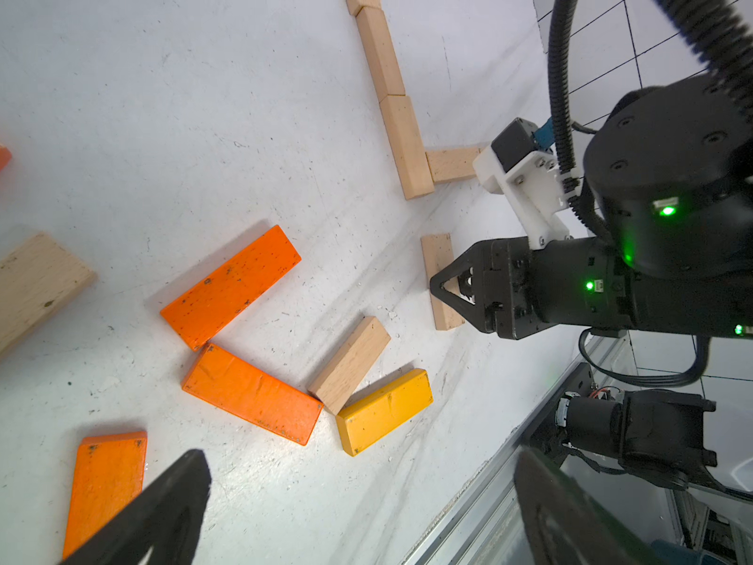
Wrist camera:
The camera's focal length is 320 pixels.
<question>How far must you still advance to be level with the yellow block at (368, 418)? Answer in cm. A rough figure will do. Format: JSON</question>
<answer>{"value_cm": 11}</answer>
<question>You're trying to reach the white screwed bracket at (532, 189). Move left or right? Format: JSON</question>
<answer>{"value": "right"}</answer>
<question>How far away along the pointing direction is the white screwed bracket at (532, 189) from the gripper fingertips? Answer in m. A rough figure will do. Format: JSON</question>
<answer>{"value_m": 0.18}</answer>
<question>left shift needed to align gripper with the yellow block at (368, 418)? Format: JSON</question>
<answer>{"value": false}</answer>
